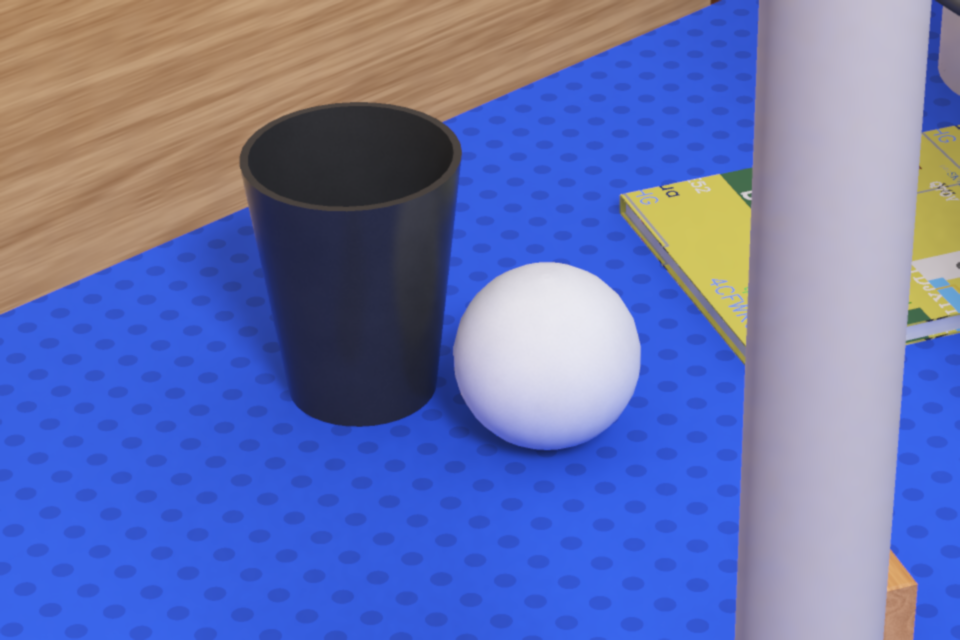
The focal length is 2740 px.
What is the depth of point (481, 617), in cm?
90.7
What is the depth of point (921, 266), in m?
1.069
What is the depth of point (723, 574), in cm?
92.4
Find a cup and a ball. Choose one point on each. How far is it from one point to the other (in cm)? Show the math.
Cup: at (355, 259), depth ≈ 95.2 cm
Ball: at (547, 356), depth ≈ 94.4 cm
Difference across the image ≈ 7.4 cm
Depth difference = 95.2 - 94.4 = 0.8 cm
Distance = sqrt(difference across the image^2 + depth difference^2) = sqrt(7.4^2 + 0.8^2) = 7.4 cm
